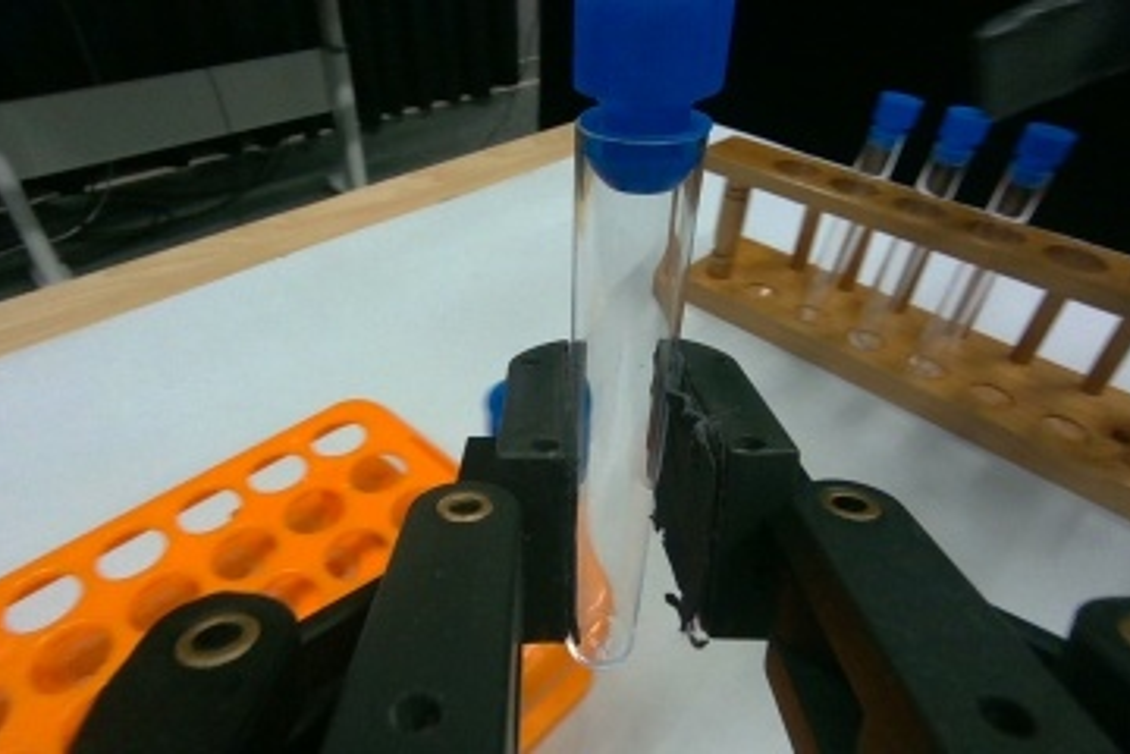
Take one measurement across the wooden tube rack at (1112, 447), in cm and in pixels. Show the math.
Physical size: about 8.9 cm
Edges: (921, 413), (983, 216)
Size in the image = sqrt((983 - 921)^2 + (413 - 216)^2) = 207 px
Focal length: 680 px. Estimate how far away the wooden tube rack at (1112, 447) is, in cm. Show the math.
Distance = focal length * physical size / size in the image = 680 * 8.9 / 207 = 29.2 cm
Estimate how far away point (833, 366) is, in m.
0.336
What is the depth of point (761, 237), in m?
0.452
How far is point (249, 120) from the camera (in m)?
1.655
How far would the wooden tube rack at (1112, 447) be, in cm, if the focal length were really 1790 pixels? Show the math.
Distance = focal length * physical size / size in the image = 1790 * 8.9 / 207 = 77.0 cm
